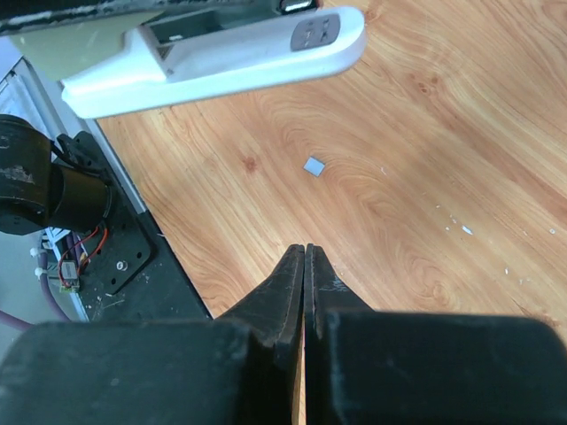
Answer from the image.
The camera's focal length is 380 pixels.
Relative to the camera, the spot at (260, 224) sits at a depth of fourteen inches.
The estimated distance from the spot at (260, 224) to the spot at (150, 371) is twelve inches.
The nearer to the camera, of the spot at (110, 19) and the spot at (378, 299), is the spot at (110, 19).
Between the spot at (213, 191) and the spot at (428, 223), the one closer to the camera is the spot at (428, 223).
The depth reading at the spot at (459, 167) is eleven inches.
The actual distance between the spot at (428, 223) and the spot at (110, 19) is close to ten inches.
